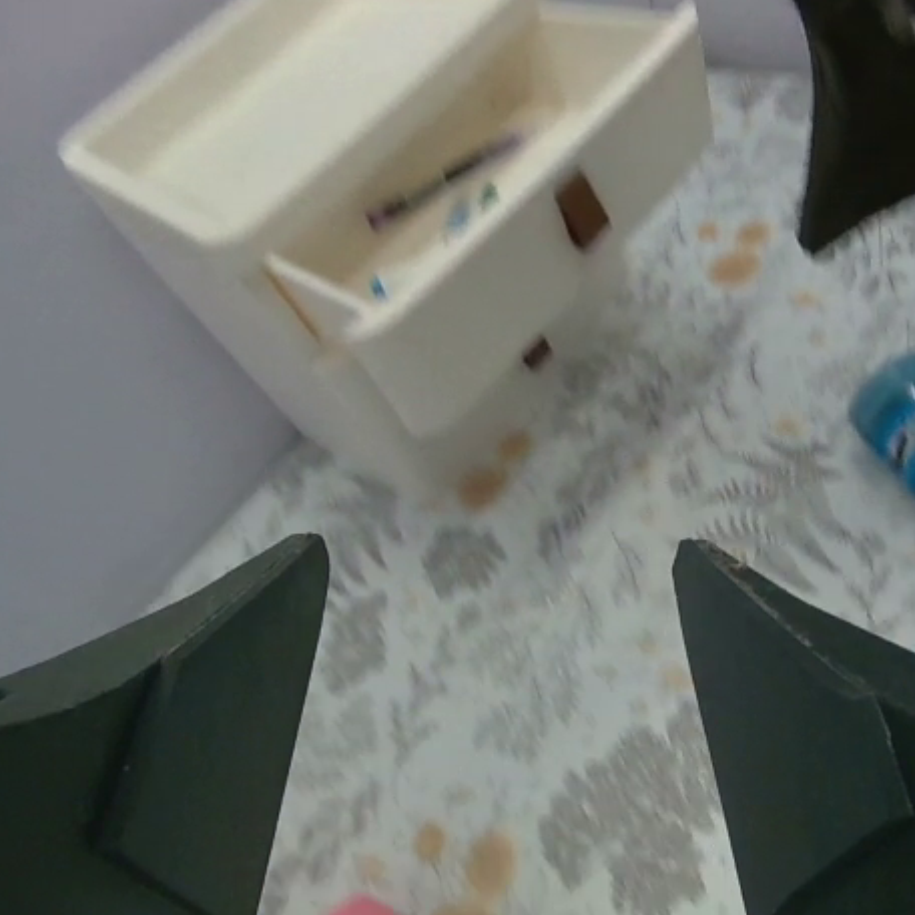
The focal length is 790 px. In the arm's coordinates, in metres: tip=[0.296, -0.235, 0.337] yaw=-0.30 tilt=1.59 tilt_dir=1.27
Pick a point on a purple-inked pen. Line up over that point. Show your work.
Purple-inked pen: pixel (394, 209)
Where the gripper would land: (727, 901)
Offset right in the picture ≈ -0.117 m
Offset up in the picture ≈ 0.353 m
Picture right, in the arm's axes = (cos(yaw), sin(yaw)) = (cos(-0.30), sin(-0.30)) = (0.955, -0.296)
Picture up, in the arm's axes = (-sin(yaw), cos(yaw)) = (0.296, 0.955)
Move = offset right * picture right + offset up * picture up = -0.117 * (0.955, -0.296) + 0.353 * (0.296, 0.955) = (-0.007, 0.372) m
New position = tip + move = (0.296, -0.235) + (-0.007, 0.372) = (0.289, 0.137) m
Distance to move = sqrt((-0.007)^2 + 0.372^2) = 0.372 m
Already lined up (within 0.02 m)? 0.372 >= 0.02, so no
